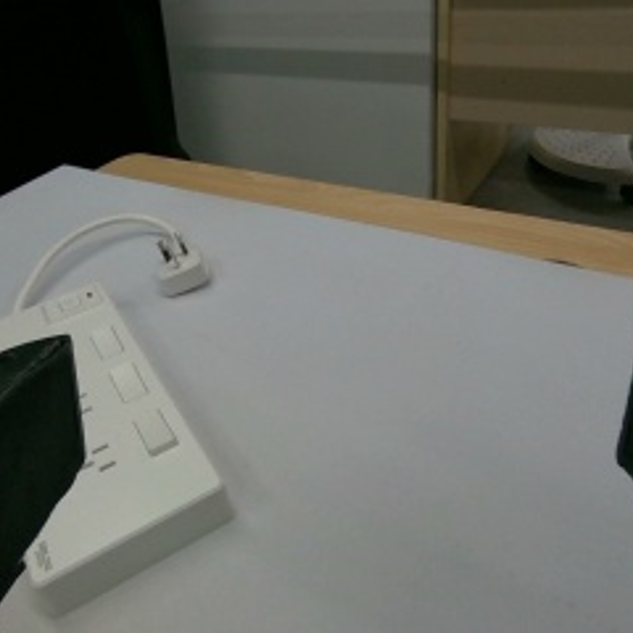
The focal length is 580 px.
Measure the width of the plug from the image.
33 millimeters

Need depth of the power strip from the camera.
248 millimeters

